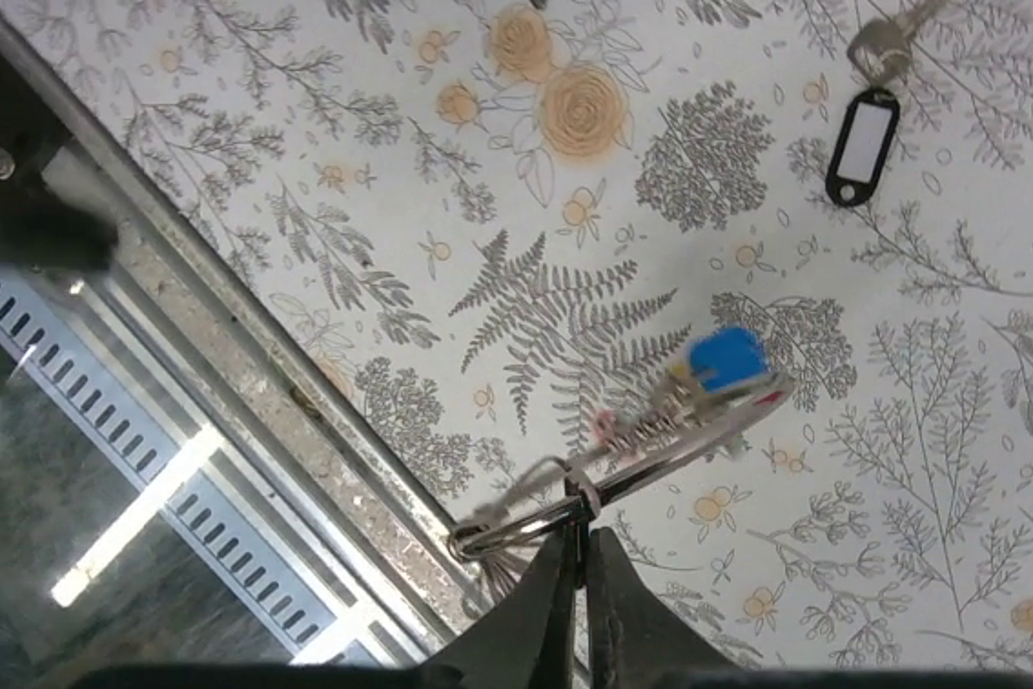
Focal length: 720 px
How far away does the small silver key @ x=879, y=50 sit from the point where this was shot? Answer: It's 11.6 in away.
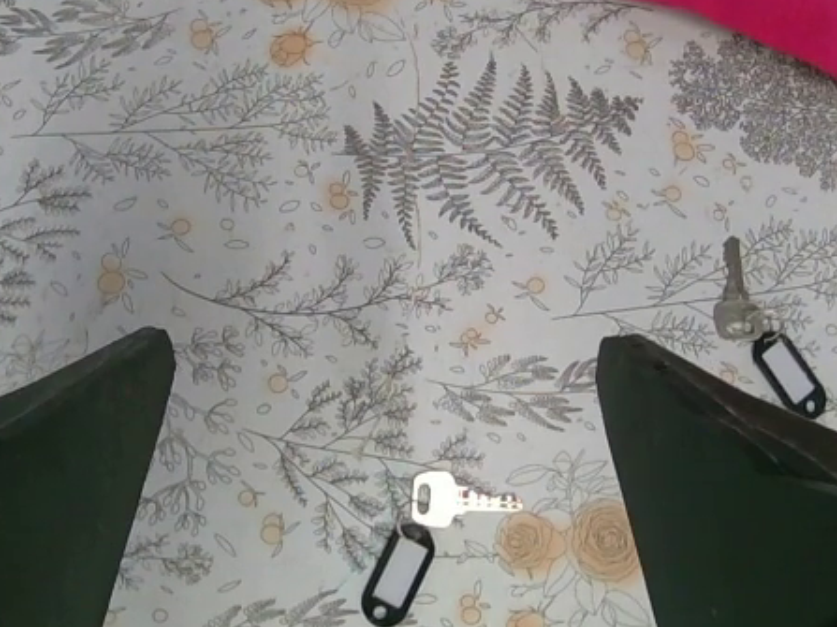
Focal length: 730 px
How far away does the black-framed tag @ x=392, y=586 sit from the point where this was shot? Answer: It's 13.2 in away.
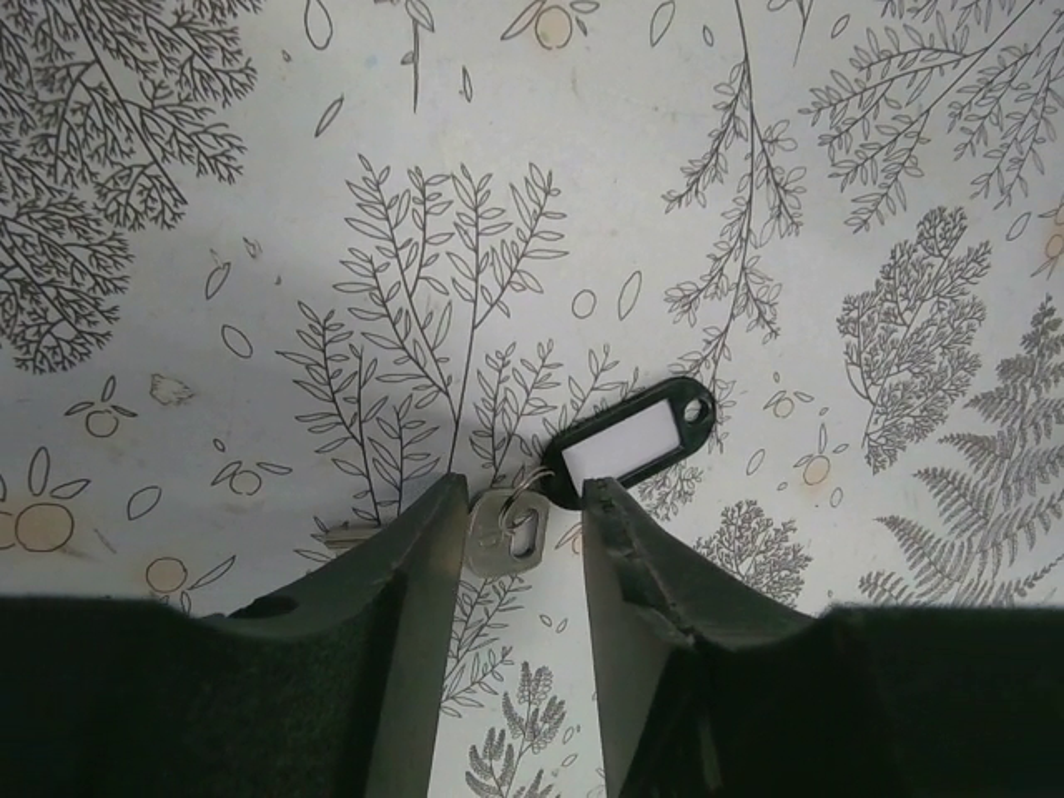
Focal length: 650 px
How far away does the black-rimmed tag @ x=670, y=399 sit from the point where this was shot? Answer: It's 6.3 in away.
